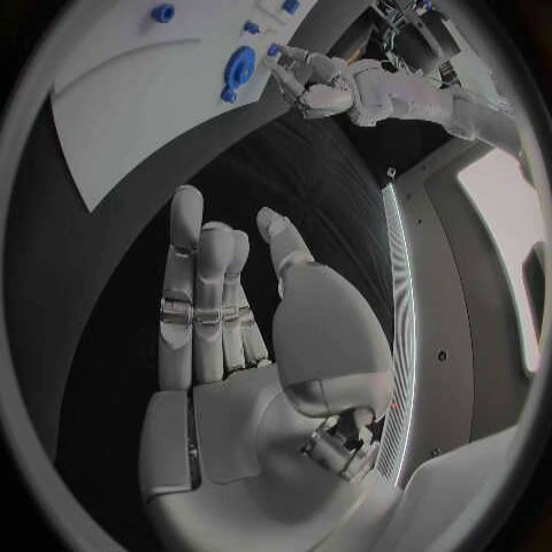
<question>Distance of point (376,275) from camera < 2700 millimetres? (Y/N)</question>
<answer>Y</answer>
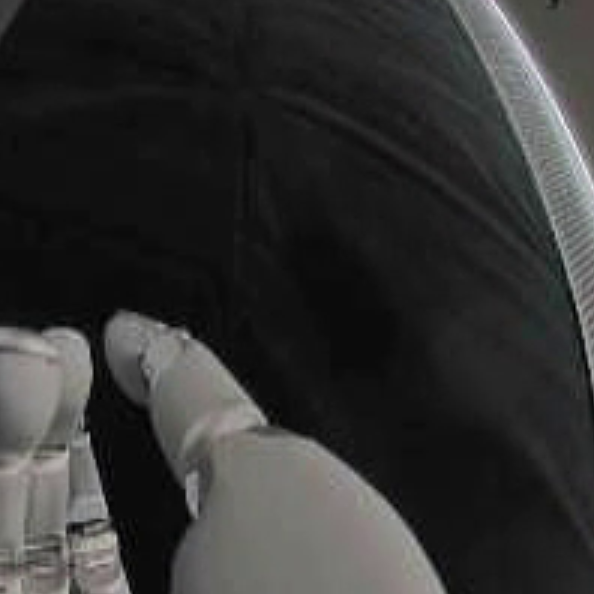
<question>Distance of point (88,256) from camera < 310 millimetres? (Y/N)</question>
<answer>N</answer>
